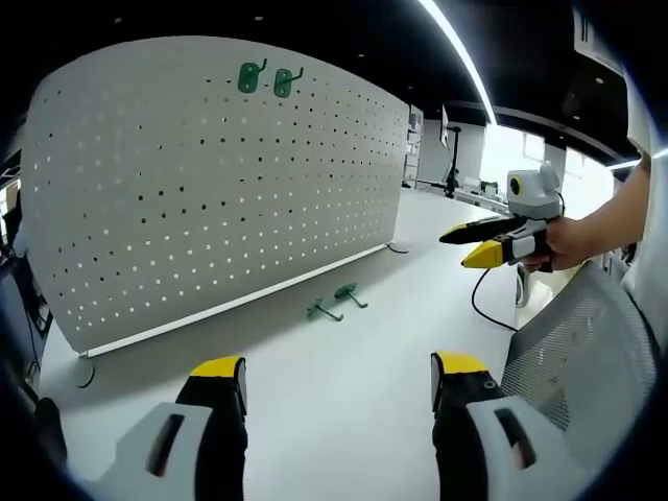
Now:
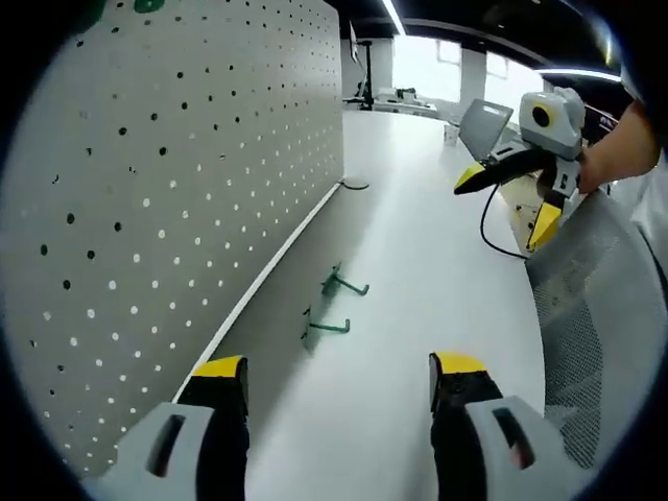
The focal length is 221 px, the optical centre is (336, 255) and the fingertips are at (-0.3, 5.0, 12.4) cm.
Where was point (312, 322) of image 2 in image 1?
[319, 306]
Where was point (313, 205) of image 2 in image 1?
[353, 252]
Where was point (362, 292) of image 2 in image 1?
[361, 306]
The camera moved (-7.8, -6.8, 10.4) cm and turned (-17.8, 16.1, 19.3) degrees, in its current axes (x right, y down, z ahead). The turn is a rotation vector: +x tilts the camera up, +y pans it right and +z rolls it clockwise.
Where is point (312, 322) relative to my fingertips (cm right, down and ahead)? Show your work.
Same point in image 1: (319, 306)
Lens distortion: small
Without the rotation = (319, 306) rotated by (17.8, -16.1, -19.3) degrees = (263, 252)
Shift in y = 252 - 322 = -70 px
Pixels from centre = 252 - 255 = -3 px
Depth = (focal length × move down - pixels from centre × move ahead) / shift = (221 × (-6.8) - (-3) × 10.4) / (-70) = (-1502.8 - (-31.2)) / (-70) = -1471.6 / (-70) = 21.0 cm
Right of the camera ≈ -2.4 cm
Down from the camera ≈ 6.7 cm
From the fingertips = (right, down, depth) - fingertips = (-2.4, 6.7, 21.0) - (-0.3, 5.0, 12.4) = (-2.1, 1.7, 8.6) cm
Would the fingertips close on that exact spot? no
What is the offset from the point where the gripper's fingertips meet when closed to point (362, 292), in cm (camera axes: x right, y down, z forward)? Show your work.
Same point in image 1: (361, 306)
Lens distortion: small
Without the rotation = (361, 306) rotated by (17.8, -16.1, -19.3) degrees = (303, 237)
Shift in x = 303 - 362 = -59 px
Pixels from centre = 303 - 336 = -33 px
Depth = (focal length × move right - pixels from centre × move ahead) / shift = (221 × (-7.8) - (-33) × 10.4) / (-59) = (-1723.8 - (-343.2)) / (-59) = -1380.6 / (-59) = 23.4 cm
Right of the camera = (x - centre x) × depth / focal length = (362 - 336) × 23.4 / 221 = 2.8 cm
Down from the camera = (y - centre y) × depth / focal length = (292 - 255) × 23.4 / 221 = 3.9 cm
From the fingertips = (right, down, depth) - fingertips = (2.8, 3.9, 23.4) - (-0.3, 5.0, 12.4) = (3.1, -1.1, 11.0) cm
Would the fingertips close on that exact spot? no
